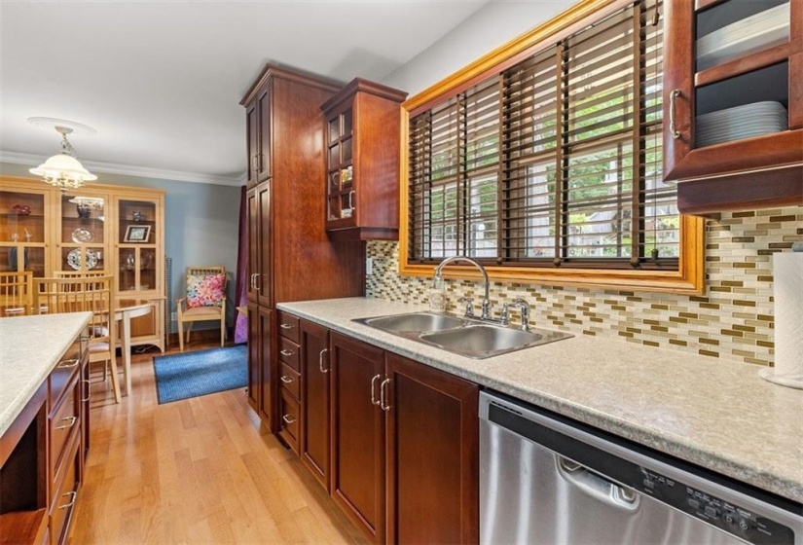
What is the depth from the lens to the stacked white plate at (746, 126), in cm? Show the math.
Edges: (694, 130), (787, 113)
Physical size across the line of sight ≈ 20.9 cm
Apparent size = √((787 − 694)² + (130 − 113)²) = 95 px
Focal length ≈ 370 px
Depth = focal length × physical size ÷ apparent size = 370 × 20.9 ÷ 95 = 81.4 cm
